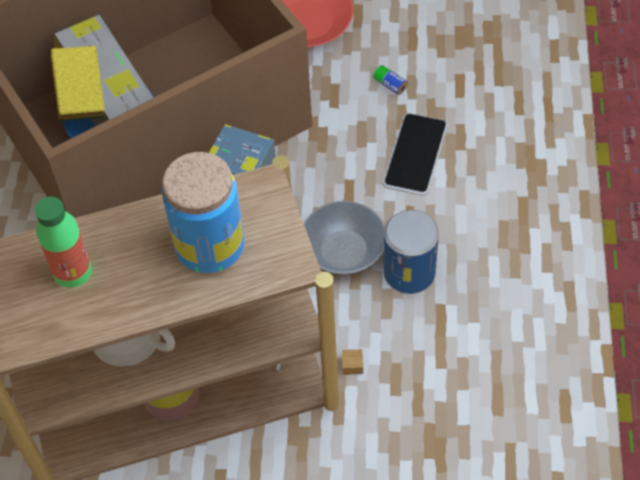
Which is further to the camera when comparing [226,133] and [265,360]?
[226,133]

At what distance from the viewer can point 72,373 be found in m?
1.554

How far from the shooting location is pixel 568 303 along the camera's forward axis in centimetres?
177.5

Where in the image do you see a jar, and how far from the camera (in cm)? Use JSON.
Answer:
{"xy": [203, 212], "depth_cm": 133.8}

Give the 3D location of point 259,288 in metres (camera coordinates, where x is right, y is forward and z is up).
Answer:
(-0.068, 1.427, -0.054)

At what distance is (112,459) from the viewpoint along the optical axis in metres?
1.661

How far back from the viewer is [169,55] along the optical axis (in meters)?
2.042

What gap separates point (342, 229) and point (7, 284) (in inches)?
22.24

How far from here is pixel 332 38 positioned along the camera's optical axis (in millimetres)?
2022

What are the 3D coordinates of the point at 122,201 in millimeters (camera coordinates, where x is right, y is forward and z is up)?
(-283, 1825, 55)

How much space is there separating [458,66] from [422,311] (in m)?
0.450

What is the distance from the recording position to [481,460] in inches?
65.07

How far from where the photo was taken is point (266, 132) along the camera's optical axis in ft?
6.235

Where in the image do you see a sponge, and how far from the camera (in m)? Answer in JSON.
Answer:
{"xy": [77, 83], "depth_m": 1.809}

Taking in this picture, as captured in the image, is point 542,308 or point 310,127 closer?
point 542,308

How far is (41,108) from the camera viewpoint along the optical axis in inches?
78.41

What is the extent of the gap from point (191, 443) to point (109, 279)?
0.327 m

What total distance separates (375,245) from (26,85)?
23.84 inches
